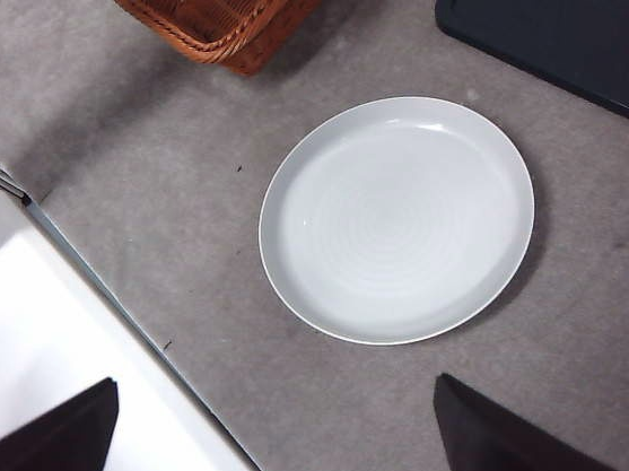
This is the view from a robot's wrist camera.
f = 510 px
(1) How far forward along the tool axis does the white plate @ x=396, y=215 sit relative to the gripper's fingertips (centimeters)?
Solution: 25 centimeters
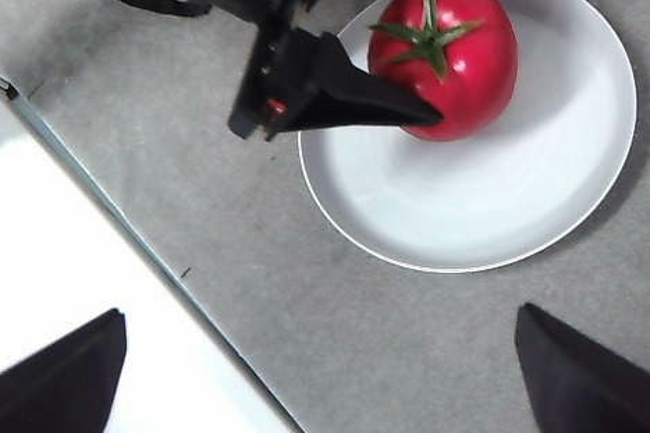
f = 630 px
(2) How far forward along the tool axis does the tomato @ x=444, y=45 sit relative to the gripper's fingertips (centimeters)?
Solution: 20 centimeters
